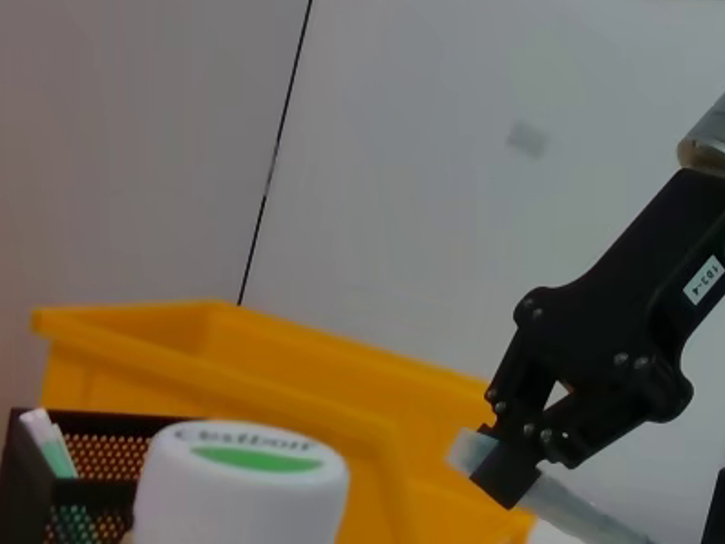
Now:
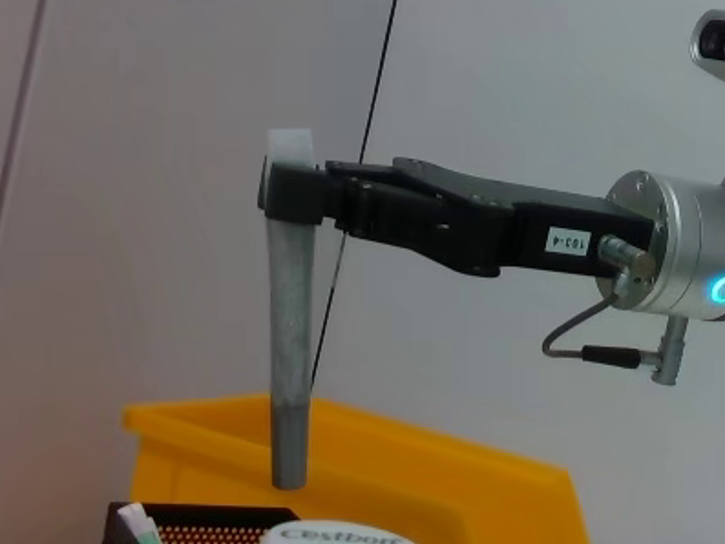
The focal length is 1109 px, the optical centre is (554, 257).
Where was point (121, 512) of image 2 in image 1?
[23, 417]
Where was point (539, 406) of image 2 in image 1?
[477, 324]
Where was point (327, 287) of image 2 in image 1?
[258, 194]
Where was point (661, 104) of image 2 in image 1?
[611, 16]
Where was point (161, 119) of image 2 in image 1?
[75, 5]
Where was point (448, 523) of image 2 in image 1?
[377, 436]
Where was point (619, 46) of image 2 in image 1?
out of view
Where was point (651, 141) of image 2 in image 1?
[599, 54]
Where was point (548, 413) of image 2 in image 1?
[486, 332]
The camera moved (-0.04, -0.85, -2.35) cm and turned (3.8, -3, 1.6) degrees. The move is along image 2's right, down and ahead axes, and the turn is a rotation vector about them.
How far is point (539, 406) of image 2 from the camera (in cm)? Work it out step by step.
Match in image 1: (477, 324)
Lens distortion: small
With the camera's turn undone = (477, 324) rotated by (-3.8, 3, -1.6) degrees = (538, 399)
Shift in y = 399 − 406 = -7 px, too small to triangulate
Depth by eye ≈ 88.6 cm
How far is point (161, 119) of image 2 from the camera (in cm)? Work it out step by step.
Match in image 1: (75, 5)
Lens distortion: small
With the camera's turn undone = (75, 5) rotated by (-3.8, 3, -1.6) degrees = (142, 98)
Shift in y = 98 − 119 = -21 px
Pixels from centre = 98 − 257 = -159 px
Depth = (focal length × move down − pixels from centre × move ahead) ÷ shift = (1109 × (-0.85) − (-159) × (-2.35)) ÷ (-21) = (-942.65 − 373.65) ÷ (-21) = -1316.3 ÷ (-21) = 62.7 cm
